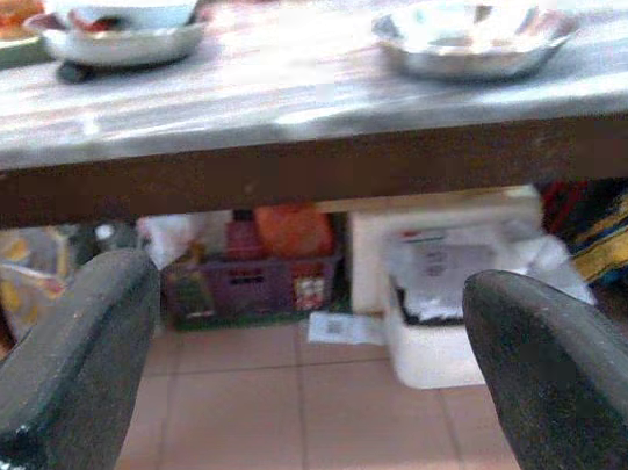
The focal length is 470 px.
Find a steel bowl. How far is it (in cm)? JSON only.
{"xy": [460, 29], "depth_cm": 43.0}
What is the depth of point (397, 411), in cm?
95.1
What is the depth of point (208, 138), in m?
0.351
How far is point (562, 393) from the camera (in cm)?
6.9
